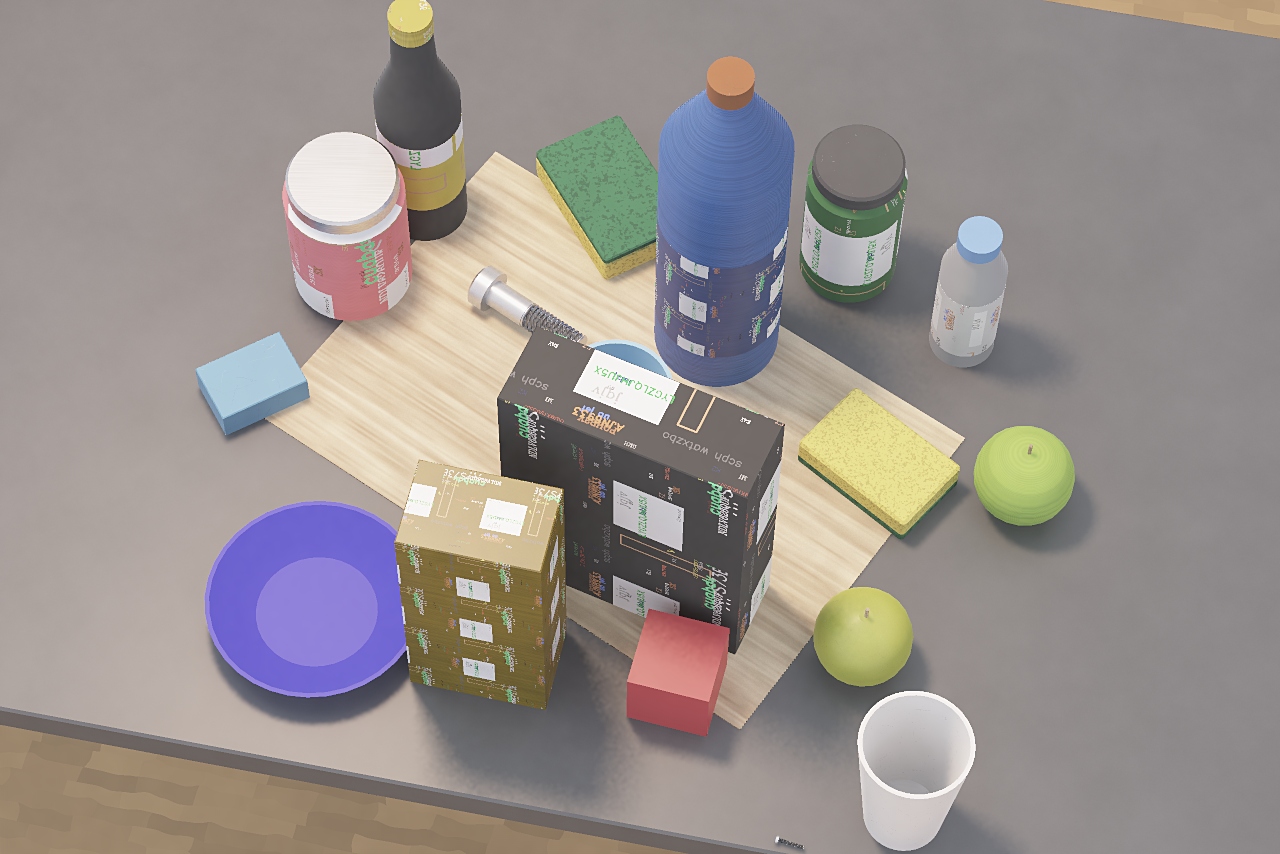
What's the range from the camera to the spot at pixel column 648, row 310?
2.4 metres.
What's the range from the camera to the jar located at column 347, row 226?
2.3 metres.
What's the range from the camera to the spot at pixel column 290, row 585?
2.3 metres.
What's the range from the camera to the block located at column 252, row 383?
2.3 metres.
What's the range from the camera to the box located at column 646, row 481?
2.1 metres.
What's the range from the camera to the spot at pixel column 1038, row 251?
2.4 metres.
